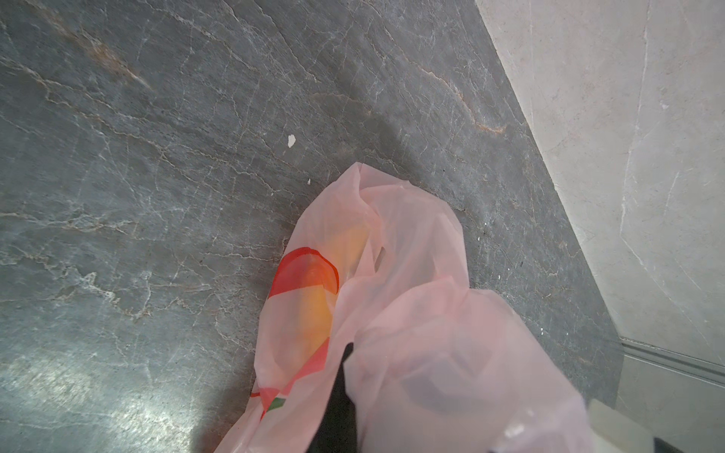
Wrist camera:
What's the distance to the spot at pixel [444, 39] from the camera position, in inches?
about 12.2 in

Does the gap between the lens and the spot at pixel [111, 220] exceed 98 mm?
yes

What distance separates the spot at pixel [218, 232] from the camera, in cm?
about 18.1 cm

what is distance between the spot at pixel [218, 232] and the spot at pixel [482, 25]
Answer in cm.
about 41.0 cm

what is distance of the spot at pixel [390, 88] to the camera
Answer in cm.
about 26.5 cm

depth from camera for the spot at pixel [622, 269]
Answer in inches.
about 21.7 in

